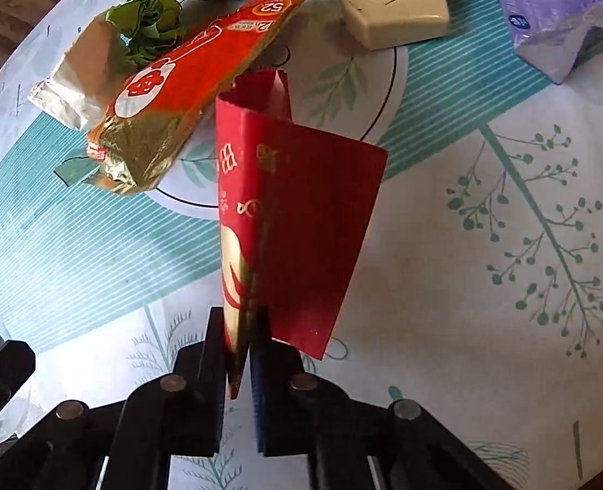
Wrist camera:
1. Which of the beige box at <396, 7> or the green wrapper at <150, 18> is the shorter distance from the camera?
The beige box
2. Give the depth of the spot at <291, 67> relative to the camera.
Approximately 0.174m
3. What's the distance from my viewpoint to the spot at <385, 267>?
Approximately 0.151m
4. what is distance of the spot at <297, 62> to the camera
Approximately 0.174m
5. The spot at <74, 337> from the beige box at <396, 7>, distance?
Approximately 0.290m
